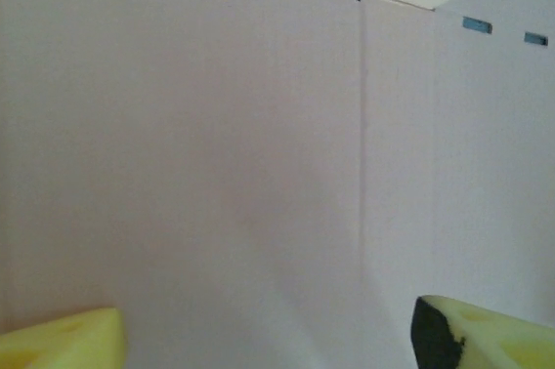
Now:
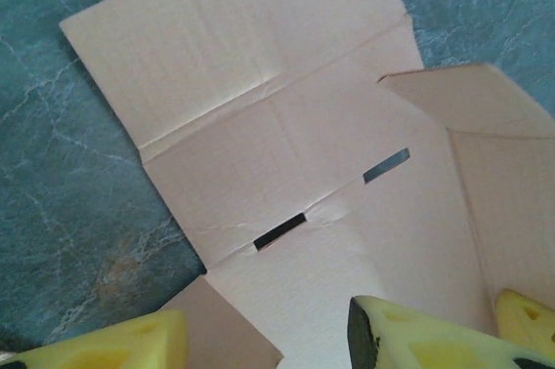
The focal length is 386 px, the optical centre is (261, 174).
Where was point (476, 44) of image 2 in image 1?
out of view
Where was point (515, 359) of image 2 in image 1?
on the gripper
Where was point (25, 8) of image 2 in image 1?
out of view
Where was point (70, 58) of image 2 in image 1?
out of view
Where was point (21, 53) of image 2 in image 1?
out of view
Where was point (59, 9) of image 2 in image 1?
out of view
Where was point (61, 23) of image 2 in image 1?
out of view
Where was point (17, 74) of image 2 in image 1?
out of view
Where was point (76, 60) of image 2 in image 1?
out of view
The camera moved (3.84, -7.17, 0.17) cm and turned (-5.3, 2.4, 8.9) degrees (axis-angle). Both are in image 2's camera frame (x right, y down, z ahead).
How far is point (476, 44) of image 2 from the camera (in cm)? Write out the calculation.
Same point in image 1: out of view, so can't triangulate
Depth by eye ≈ 20.1 cm
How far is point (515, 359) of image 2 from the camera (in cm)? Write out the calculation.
Same point in image 1: it moves with the camera, so can't triangulate
Depth by eye ≈ 6.2 cm
